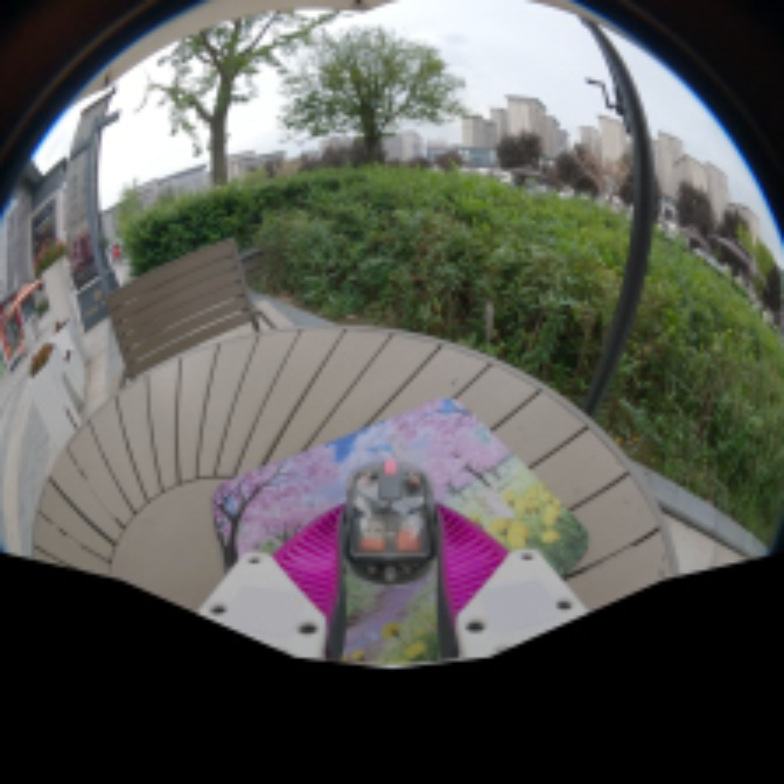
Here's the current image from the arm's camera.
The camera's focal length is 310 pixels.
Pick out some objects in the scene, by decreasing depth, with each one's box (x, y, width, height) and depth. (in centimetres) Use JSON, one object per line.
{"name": "brown slatted chair", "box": [108, 238, 154, 144], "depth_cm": 78.5}
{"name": "floral mouse pad", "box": [214, 399, 374, 266], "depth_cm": 25.6}

